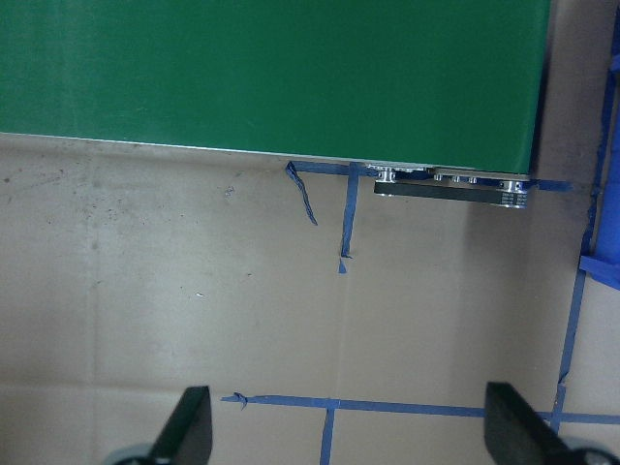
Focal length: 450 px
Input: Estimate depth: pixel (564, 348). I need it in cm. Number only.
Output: 46.0
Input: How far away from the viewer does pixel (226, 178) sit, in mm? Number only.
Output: 431
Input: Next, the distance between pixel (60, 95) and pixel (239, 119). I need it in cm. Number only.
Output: 14.1
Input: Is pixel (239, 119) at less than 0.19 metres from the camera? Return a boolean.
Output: false
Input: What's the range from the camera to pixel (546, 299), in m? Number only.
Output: 0.453
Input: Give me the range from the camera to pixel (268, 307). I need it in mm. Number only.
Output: 449
